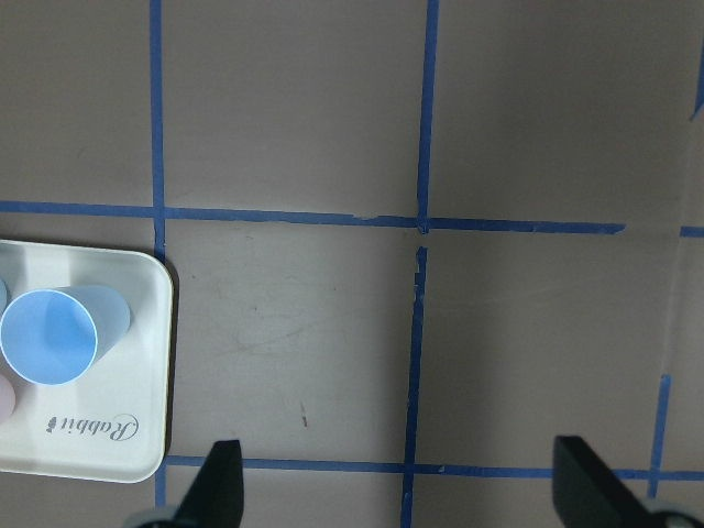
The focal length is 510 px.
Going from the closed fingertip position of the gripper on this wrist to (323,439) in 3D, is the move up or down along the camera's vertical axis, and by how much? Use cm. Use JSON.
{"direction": "down", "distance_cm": 11.0}

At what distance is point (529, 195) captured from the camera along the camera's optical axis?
46.2 centimetres

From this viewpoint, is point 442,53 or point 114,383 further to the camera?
point 114,383

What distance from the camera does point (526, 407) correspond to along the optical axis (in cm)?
48.8

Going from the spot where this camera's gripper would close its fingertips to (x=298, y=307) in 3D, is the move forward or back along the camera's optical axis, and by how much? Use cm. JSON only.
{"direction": "forward", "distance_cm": 31.5}

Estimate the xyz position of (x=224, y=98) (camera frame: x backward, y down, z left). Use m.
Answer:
(-0.451, -0.148, 0.115)

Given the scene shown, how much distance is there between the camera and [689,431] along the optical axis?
1.614 feet

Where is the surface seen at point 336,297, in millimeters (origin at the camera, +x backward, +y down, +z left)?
(-474, 29, 18)

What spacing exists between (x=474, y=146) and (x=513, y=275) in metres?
0.123

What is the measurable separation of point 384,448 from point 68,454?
12.02 inches

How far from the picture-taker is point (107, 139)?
1.494 feet

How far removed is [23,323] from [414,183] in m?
0.348

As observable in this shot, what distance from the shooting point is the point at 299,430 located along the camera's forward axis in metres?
0.491

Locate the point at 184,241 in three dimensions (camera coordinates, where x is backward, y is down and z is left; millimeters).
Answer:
(-467, -23, 156)

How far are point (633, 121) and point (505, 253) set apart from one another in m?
0.162

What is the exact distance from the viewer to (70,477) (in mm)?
496

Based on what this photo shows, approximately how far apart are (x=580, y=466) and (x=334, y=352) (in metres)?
0.363

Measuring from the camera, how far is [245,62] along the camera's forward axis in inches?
17.61

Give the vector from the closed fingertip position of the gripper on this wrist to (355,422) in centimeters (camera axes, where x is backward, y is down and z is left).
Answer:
(-32.9, 9.3, 1.2)

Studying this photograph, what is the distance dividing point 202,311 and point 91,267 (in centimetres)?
10.8

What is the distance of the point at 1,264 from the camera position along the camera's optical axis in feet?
1.533

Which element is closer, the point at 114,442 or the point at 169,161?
the point at 169,161

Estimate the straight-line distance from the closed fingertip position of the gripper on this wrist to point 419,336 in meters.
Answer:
0.322

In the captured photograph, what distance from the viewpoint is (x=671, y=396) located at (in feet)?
1.598
